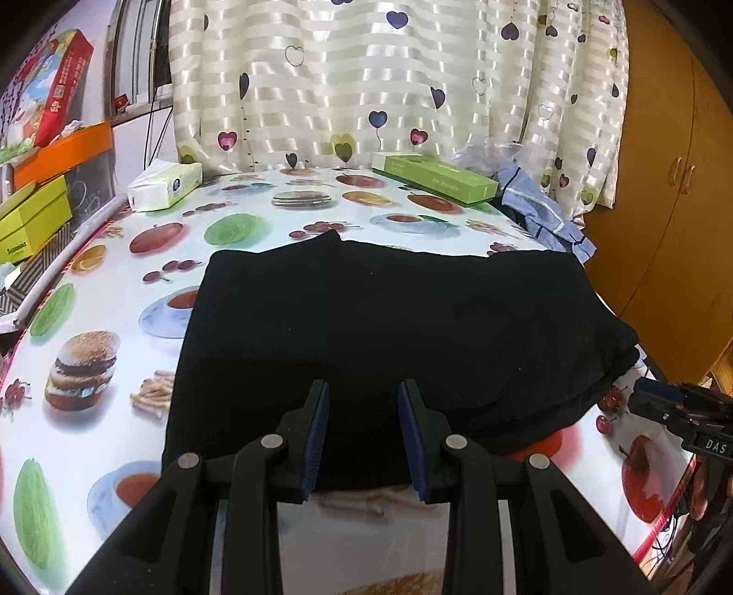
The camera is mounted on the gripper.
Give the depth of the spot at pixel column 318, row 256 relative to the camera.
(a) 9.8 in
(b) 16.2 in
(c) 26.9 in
a
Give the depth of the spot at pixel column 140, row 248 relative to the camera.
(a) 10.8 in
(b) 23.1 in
a
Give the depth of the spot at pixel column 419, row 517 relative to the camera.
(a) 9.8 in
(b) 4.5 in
b
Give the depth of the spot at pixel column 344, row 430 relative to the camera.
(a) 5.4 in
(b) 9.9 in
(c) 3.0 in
a
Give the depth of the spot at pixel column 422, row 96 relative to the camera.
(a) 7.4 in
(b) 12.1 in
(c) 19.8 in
c
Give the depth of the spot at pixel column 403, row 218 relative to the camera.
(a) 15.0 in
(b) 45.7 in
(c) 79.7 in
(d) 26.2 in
a
